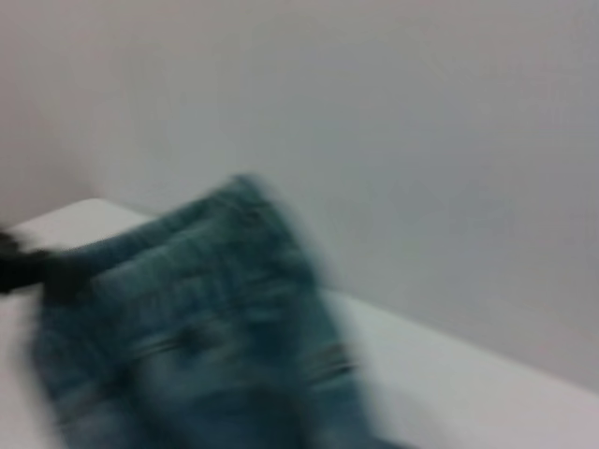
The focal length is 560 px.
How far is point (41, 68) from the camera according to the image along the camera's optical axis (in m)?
0.641

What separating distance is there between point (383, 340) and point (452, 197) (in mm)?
133

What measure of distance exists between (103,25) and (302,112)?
0.237 meters

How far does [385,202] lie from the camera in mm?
386

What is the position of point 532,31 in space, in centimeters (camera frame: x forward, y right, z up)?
(27.0, 10.7, 9.2)

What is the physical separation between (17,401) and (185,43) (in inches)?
11.47

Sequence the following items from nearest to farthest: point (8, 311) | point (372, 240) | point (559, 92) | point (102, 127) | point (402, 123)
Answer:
point (559, 92) → point (402, 123) → point (372, 240) → point (8, 311) → point (102, 127)

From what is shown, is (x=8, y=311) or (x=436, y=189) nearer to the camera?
(x=436, y=189)

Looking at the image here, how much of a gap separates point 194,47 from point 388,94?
7.10 inches

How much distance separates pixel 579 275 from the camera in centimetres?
31.7

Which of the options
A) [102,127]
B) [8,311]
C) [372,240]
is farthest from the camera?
[102,127]

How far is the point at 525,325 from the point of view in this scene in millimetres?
362

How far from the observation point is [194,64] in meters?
0.451

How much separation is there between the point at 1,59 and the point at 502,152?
0.632m

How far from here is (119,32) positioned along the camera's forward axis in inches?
19.82

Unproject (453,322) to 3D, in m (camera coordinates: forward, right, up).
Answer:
(0.404, 0.105, -0.069)

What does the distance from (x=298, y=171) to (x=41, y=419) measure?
0.809ft

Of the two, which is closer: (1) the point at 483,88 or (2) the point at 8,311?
(1) the point at 483,88

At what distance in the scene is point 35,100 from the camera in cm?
68.9

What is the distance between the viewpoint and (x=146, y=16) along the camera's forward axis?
1.526ft

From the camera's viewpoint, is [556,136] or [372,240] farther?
[372,240]

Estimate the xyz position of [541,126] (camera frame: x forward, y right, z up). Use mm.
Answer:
(288, 119, 50)

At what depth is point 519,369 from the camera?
38.3 cm
